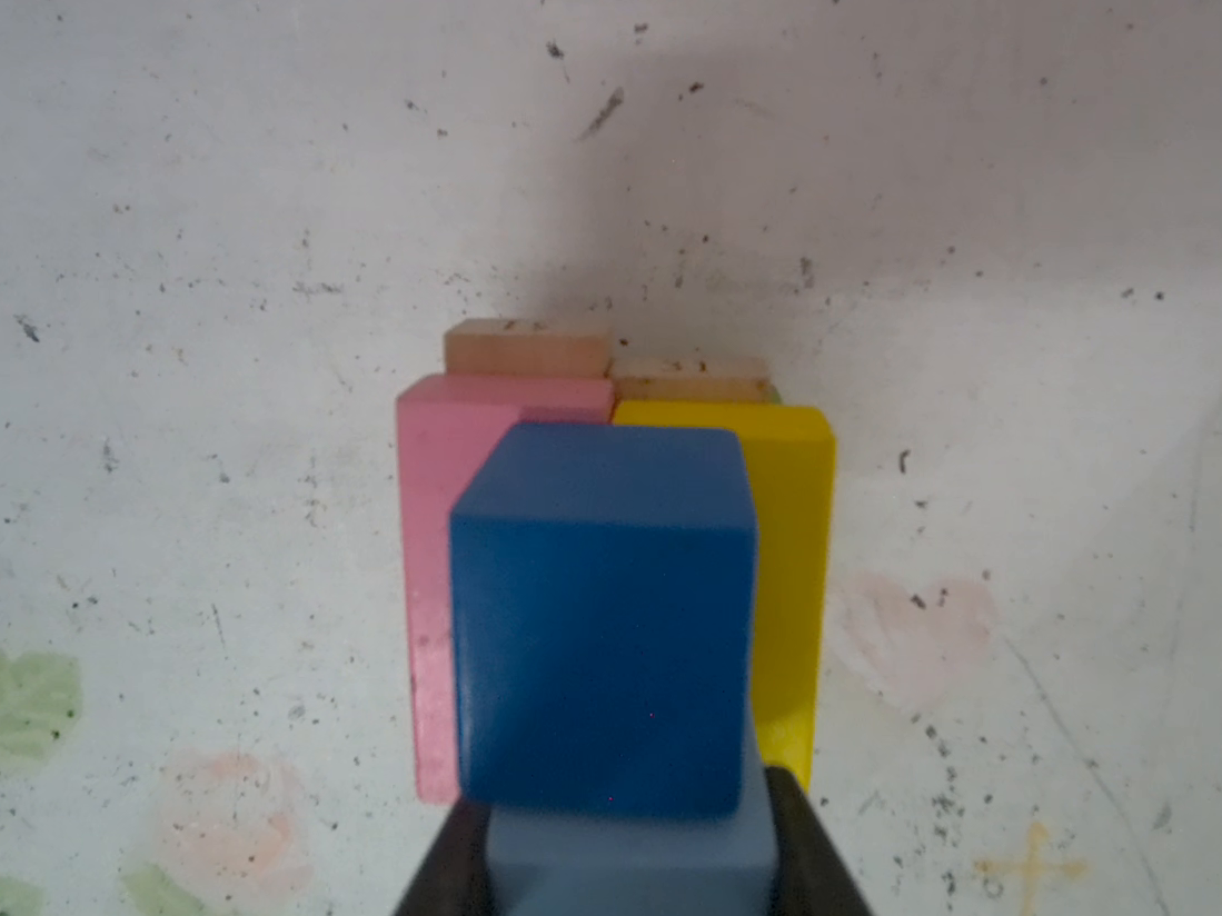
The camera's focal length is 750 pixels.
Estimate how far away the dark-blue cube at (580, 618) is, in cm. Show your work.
True span ≈ 2.8 cm
Endpoints: (454, 614), (750, 625)
Span in pixels = √((750 − 454)² + (625 − 614)²) = 296 px
Distance = focal length × true span / span in pixels = 750 × 2.8 / 296 = 7.1 cm
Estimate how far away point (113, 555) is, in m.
0.176
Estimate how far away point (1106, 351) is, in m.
0.149
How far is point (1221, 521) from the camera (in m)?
0.155
